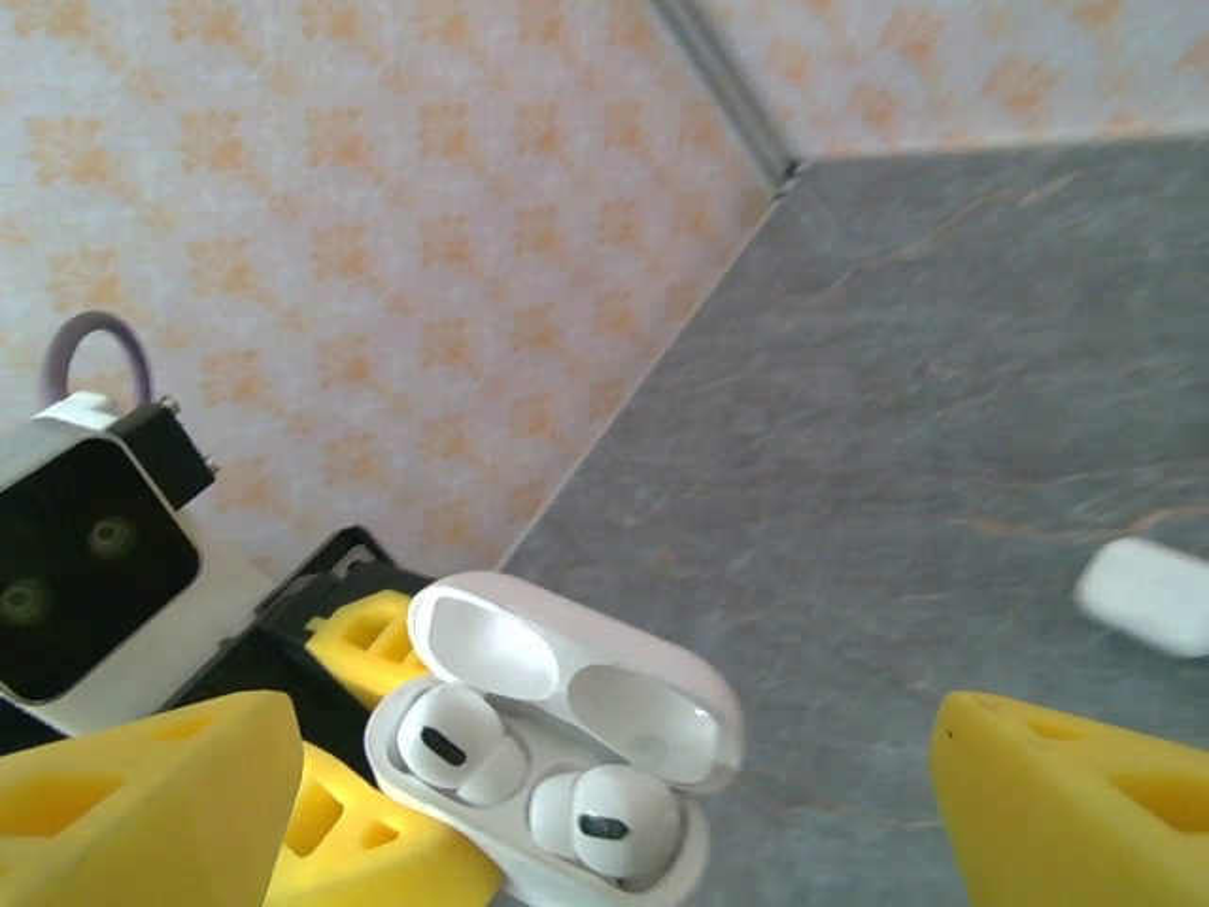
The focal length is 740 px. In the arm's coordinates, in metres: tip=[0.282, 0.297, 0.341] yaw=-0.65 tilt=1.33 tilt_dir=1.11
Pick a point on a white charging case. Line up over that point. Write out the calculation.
White charging case: pixel (550, 758)
Spot straight below the gripper: (736, 795)
Gap right in the image ≈ -0.028 m
Gap up in the image ≈ 0.010 m
Image right, in the arm's axes = (cos(yaw), sin(yaw)) = (cos(-0.65), sin(-0.65)) = (0.796, -0.605)
Image up, in the arm's axes = (-sin(yaw), cos(yaw)) = (0.605, 0.796)
Move = gap right × image right + gap up × image up = -0.028 × (0.796, -0.605) + 0.010 × (0.605, 0.796) = (-0.016, 0.025) m
Target = tip + move = (0.282, 0.297) + (-0.016, 0.025) = (0.266, 0.322) m
Length of the move = √((-0.016)² + 0.025²) = 0.030 m
Lined up before the move (within 0.02 m)? 0.030 ≥ 0.02, so no
